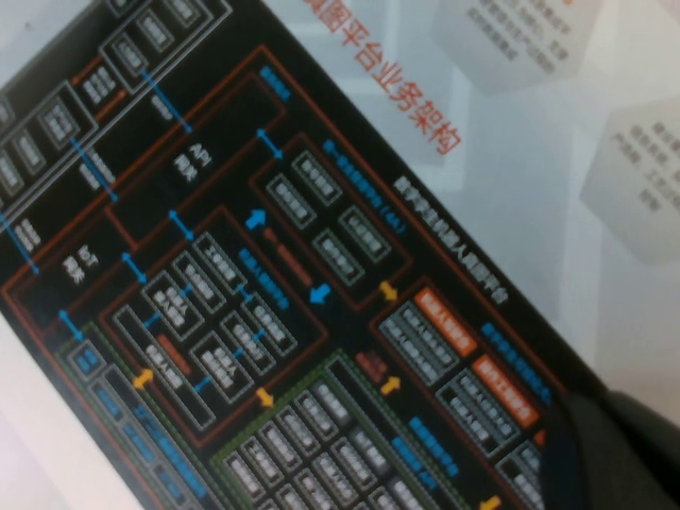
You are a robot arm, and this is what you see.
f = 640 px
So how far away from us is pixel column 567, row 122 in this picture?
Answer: 136 mm
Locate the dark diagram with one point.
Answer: column 266, row 267
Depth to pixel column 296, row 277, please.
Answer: 145 mm
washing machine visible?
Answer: nope
